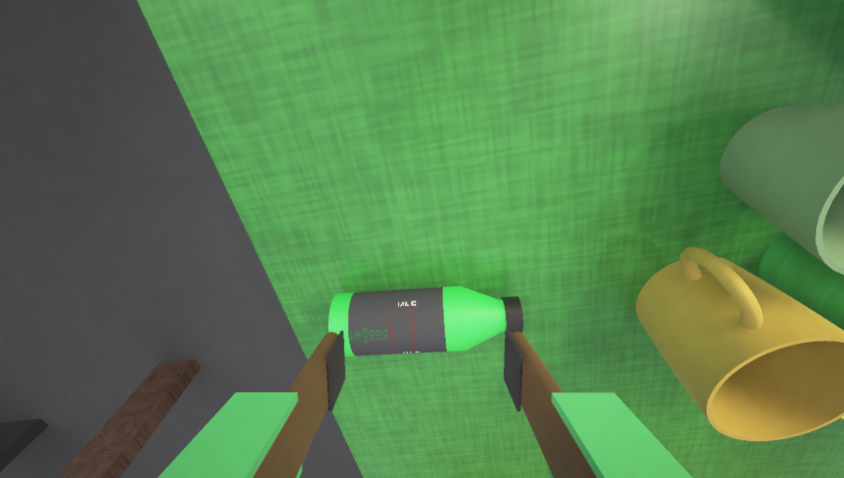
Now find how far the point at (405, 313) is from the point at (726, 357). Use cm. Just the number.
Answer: 20.7
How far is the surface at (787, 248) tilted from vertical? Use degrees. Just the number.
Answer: 0
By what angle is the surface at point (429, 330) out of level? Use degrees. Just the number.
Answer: 23
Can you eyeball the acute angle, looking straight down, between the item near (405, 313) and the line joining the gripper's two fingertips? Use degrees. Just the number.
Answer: 5
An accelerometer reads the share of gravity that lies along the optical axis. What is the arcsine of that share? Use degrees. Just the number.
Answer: 62
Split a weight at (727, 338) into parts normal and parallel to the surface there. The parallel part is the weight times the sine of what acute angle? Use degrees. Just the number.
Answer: 89
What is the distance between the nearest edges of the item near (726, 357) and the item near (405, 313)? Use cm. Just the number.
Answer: 10.5
